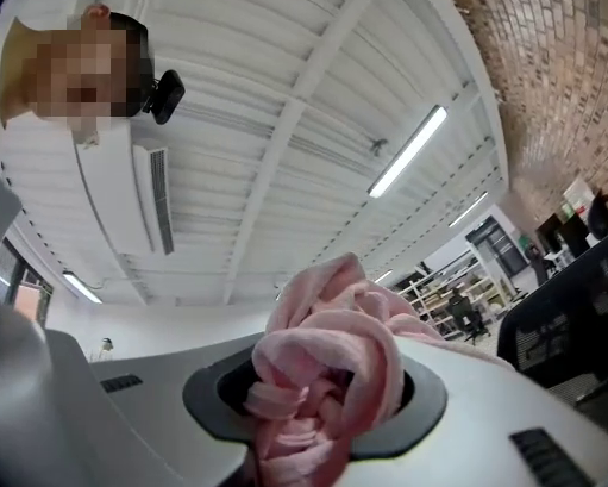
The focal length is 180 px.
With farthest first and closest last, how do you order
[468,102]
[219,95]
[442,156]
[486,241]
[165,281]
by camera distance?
[486,241]
[165,281]
[442,156]
[468,102]
[219,95]

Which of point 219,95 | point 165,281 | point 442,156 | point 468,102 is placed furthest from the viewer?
point 165,281

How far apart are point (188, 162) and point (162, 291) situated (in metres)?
3.21

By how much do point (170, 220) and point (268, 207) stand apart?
1164 mm

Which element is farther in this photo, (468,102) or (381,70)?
(468,102)

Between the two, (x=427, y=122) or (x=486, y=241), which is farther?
(x=486, y=241)

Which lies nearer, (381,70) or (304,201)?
(381,70)

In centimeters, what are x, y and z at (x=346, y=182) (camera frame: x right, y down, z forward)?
(57.0, -81.5, 228.3)

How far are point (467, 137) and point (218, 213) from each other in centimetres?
389.6

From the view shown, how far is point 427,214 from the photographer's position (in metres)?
3.30

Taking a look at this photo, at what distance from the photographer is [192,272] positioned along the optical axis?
307.0 centimetres

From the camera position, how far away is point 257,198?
190.1cm

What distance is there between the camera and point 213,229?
2350 mm

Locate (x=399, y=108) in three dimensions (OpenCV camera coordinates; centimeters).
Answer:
(100.8, -145.2, 148.7)

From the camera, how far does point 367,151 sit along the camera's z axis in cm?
191.8

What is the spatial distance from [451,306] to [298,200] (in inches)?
141.52

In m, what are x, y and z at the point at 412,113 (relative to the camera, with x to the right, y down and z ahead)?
(1.220, -1.484, 1.551)

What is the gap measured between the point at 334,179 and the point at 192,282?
334.5cm

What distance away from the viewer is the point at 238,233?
253.1 cm

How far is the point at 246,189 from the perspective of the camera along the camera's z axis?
1982mm

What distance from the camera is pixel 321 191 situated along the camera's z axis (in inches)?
90.88

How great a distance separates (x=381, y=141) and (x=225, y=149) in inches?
57.41

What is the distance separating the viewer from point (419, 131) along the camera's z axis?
51.73 inches
